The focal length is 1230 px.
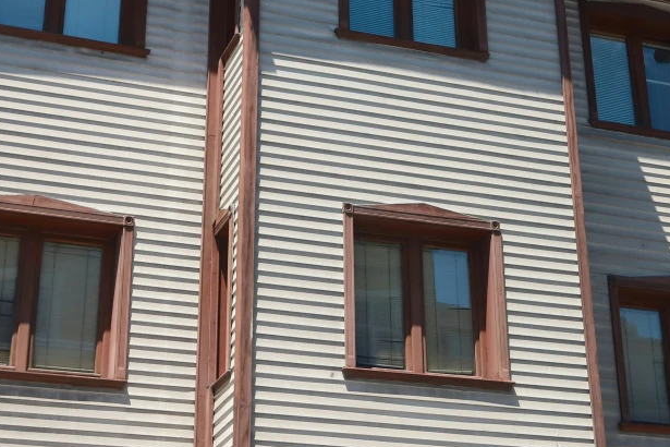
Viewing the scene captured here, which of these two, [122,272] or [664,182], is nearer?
[122,272]

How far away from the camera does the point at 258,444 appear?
1218 cm

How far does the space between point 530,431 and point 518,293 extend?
157 cm

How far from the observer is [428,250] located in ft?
46.5

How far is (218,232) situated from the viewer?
14.0 meters

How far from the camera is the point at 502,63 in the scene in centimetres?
1514

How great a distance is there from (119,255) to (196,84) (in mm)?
2510

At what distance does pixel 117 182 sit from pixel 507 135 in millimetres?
4632

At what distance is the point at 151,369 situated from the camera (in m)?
13.5

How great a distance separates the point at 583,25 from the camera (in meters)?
17.1

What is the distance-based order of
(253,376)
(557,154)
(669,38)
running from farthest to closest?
(669,38) → (557,154) → (253,376)

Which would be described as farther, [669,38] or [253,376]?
[669,38]

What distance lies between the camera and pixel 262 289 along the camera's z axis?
1288cm

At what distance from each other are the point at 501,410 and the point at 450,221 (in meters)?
2.20

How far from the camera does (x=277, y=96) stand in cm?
1391

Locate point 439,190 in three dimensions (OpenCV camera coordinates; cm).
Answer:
(120, -38, 1413)

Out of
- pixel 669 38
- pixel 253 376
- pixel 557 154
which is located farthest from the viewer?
pixel 669 38

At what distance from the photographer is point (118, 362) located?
1336cm

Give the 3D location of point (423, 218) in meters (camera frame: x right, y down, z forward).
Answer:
(0.99, -0.06, 13.89)

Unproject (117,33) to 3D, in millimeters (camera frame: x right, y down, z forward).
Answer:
(-2725, -2377, 15358)

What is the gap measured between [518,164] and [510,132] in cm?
42

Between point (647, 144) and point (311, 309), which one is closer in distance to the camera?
point (311, 309)

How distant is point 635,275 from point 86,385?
7.10 m
